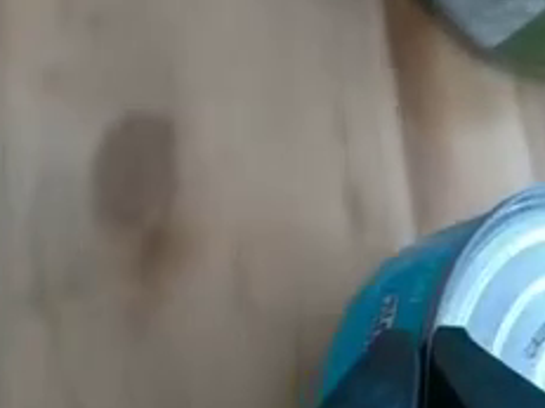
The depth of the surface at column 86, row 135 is 150 millimeters.
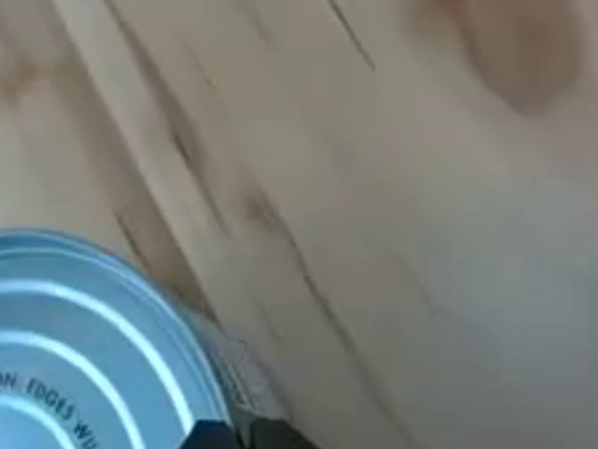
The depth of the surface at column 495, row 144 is 139 millimeters.
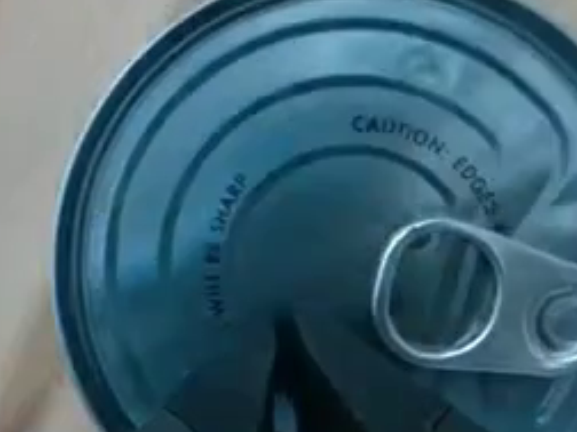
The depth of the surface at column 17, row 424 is 133 millimeters.
